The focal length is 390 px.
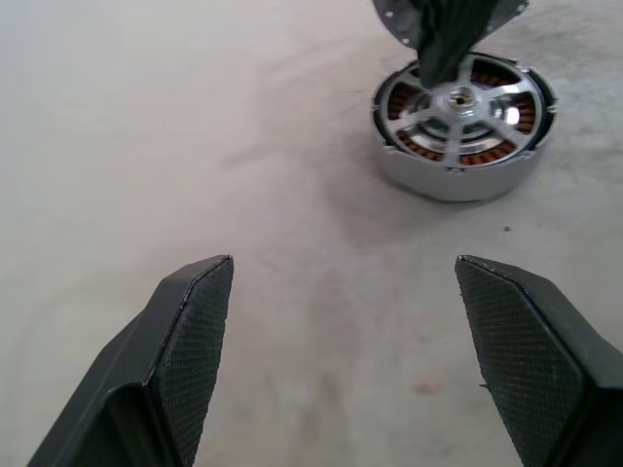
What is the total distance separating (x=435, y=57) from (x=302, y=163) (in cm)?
8.4

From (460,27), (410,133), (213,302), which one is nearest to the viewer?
(213,302)

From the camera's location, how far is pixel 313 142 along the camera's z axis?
214 mm

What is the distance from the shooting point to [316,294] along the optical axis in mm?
168

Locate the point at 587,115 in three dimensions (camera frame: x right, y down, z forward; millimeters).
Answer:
(143, -64, 198)

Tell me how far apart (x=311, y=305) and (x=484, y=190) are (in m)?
0.09

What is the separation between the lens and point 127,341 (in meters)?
0.06

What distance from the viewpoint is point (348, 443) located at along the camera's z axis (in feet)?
0.45

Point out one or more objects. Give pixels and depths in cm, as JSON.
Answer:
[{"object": "motor housing", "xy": [458, 170], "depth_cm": 16.2}]

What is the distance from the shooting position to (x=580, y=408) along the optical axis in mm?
59

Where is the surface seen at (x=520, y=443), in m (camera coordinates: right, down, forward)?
(0.039, 0.039, 0.072)

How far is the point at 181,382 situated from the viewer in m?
0.07

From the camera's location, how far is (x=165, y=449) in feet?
0.21

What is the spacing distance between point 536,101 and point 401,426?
143 mm

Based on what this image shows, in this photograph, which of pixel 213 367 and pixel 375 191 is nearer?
pixel 213 367

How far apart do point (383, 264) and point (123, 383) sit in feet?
0.42

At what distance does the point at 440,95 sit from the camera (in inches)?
6.68

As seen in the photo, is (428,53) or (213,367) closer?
(213,367)
